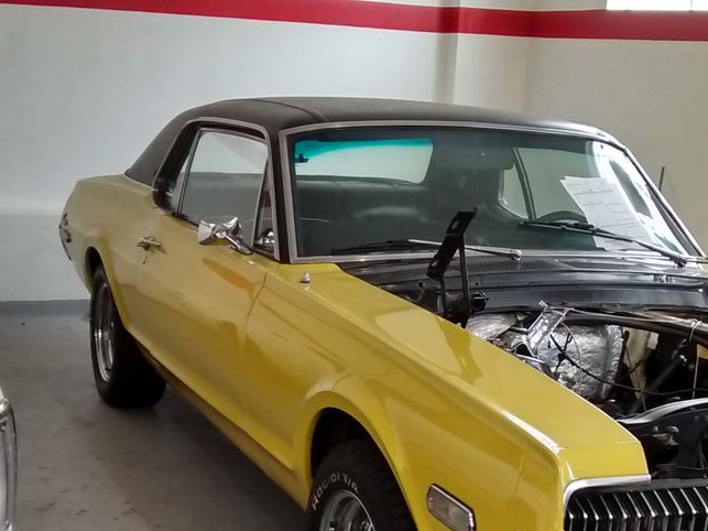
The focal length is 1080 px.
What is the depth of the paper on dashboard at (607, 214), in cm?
368.6
